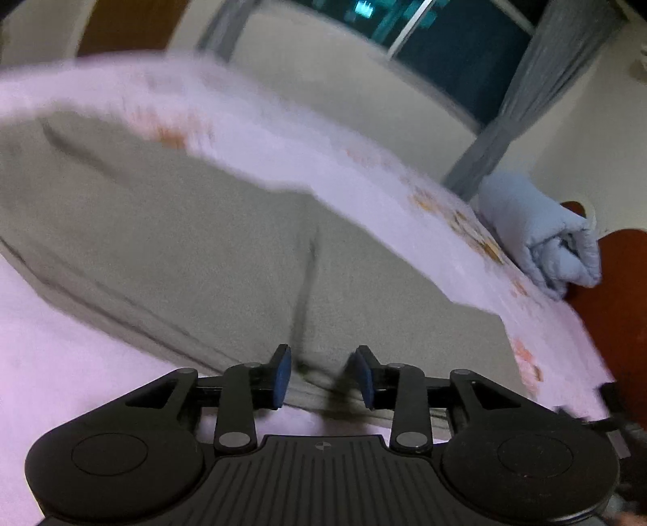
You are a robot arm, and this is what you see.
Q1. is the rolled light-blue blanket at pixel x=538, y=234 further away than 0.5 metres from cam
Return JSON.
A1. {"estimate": true}

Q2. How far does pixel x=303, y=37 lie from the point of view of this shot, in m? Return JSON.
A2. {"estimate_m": 1.29}

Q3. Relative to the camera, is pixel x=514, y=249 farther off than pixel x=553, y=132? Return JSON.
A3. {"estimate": false}

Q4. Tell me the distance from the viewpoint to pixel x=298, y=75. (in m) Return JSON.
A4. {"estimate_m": 1.41}

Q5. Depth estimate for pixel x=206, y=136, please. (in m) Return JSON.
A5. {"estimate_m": 0.38}

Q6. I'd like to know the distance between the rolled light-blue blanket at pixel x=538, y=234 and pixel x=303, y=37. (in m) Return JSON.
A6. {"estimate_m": 1.53}

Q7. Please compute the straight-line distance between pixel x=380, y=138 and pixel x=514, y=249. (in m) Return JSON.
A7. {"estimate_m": 1.06}

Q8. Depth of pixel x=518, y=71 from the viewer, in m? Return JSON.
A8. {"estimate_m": 1.25}

